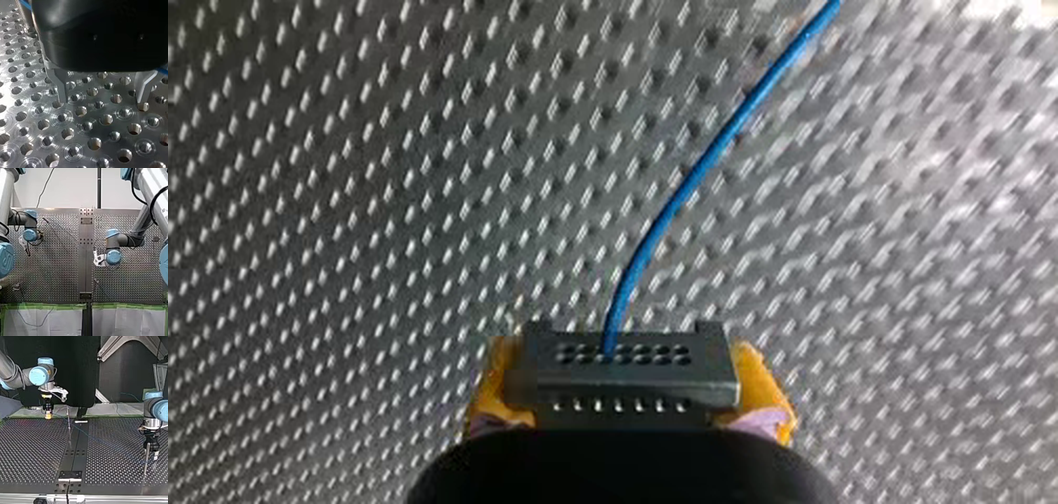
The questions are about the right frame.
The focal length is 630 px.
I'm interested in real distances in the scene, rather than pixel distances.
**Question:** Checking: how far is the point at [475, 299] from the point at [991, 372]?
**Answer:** 26.7 centimetres.

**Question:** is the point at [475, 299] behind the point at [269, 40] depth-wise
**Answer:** Yes.

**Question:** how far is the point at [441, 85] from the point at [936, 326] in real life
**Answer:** 26.2 centimetres.

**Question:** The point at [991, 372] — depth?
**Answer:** 31.5 centimetres.

